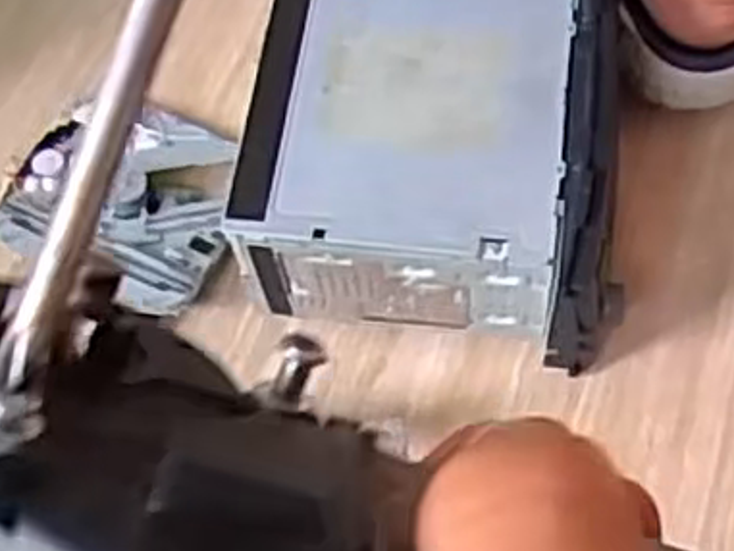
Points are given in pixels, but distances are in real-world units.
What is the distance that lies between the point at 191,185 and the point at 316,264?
119mm

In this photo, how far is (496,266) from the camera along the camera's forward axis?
1.884 feet

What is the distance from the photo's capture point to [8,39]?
73.4 centimetres

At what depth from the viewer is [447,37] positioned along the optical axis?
0.60 meters

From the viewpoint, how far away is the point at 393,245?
57.0cm

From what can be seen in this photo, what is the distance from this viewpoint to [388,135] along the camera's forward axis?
0.59m

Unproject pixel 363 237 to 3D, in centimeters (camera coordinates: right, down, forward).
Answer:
(-0.1, -1.8, 57.0)

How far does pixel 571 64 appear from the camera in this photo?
0.59 metres

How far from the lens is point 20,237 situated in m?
0.66

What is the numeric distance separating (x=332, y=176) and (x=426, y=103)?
0.06 meters

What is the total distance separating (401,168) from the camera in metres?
0.59

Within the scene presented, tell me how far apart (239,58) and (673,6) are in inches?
10.12

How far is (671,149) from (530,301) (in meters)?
0.17

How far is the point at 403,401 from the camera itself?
657 mm

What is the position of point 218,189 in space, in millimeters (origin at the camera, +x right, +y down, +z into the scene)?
(-80, -48, 688)

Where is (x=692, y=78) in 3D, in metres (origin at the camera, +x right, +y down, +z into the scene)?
(0.182, -0.110, 0.673)
